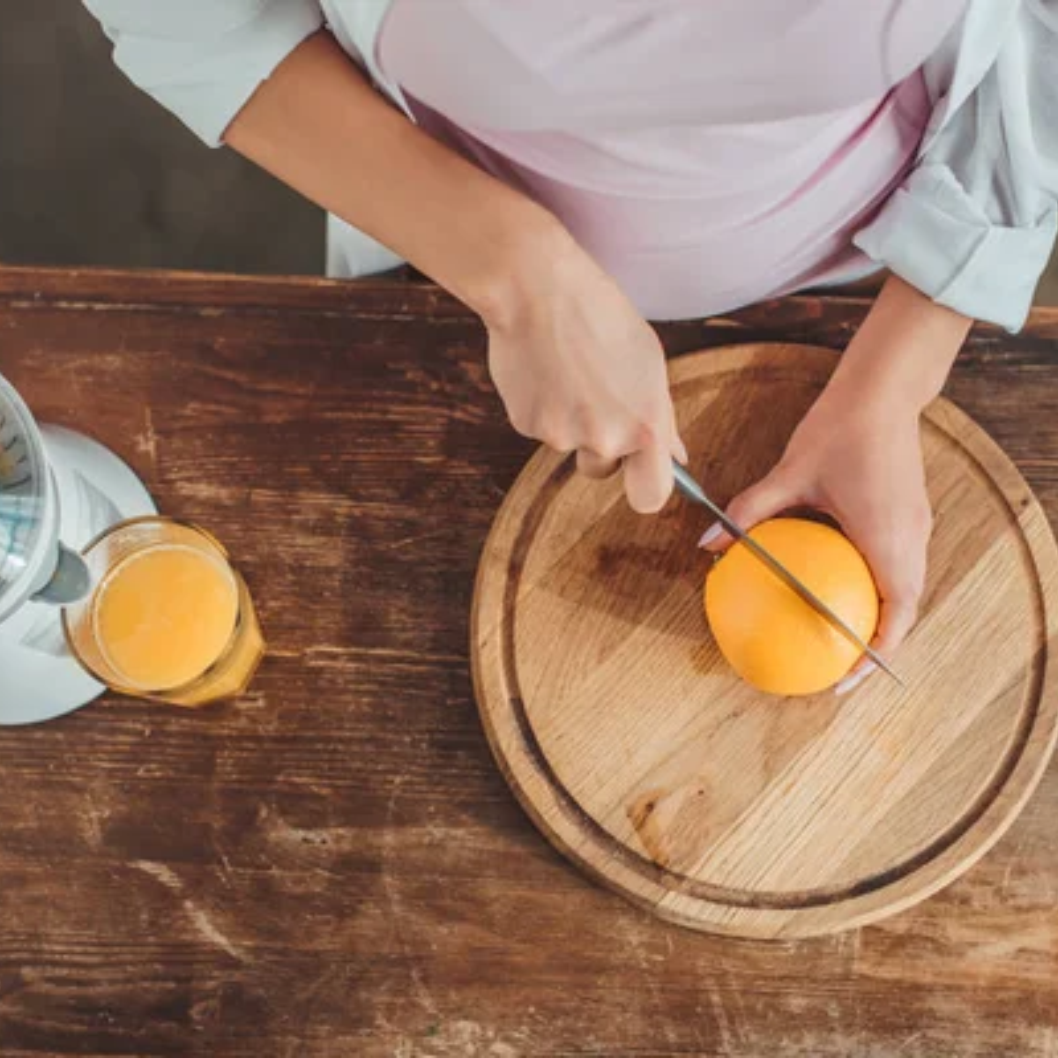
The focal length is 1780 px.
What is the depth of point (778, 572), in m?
0.81
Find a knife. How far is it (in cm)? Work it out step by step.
Position in the image: (778, 567)
Opposite edges: (675, 472), (903, 686)
Size in the image = √((903 − 675)² + (686 − 472)²) = 313 px
True size ≈ 14.3 cm
Distance from the camera = focal length × true size / size in the image = 1780 × 14.3 / 313 = 81.3 cm
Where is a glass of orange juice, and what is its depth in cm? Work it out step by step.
Position in the image: (165, 614)
Opposite edges: (93, 543), (242, 691)
Size in the image = √((242 − 93)² + (691 − 543)²) = 210 px
True size ≈ 9.6 cm
Distance from the camera = focal length × true size / size in the image = 1780 × 9.6 / 210 = 81.4 cm
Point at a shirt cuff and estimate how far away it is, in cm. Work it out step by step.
Position in the image: (958, 249)
Opposite edges: (879, 212), (1035, 286)
Size in the image = √((1035 − 879)² + (286 − 212)²) = 173 px
True size ≈ 8.0 cm
Distance from the camera = focal length × true size / size in the image = 1780 × 8.0 / 173 = 82.3 cm
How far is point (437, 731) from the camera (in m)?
0.85
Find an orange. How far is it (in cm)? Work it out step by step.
Position in the image: (784, 617)
Opposite edges: (755, 686), (829, 527)
Size in the image = √((829 − 755)² + (686 − 527)²) = 175 px
True size ≈ 7.9 cm
Distance from the camera = focal length × true size / size in the image = 1780 × 7.9 / 175 = 80.4 cm
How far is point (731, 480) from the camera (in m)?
0.87
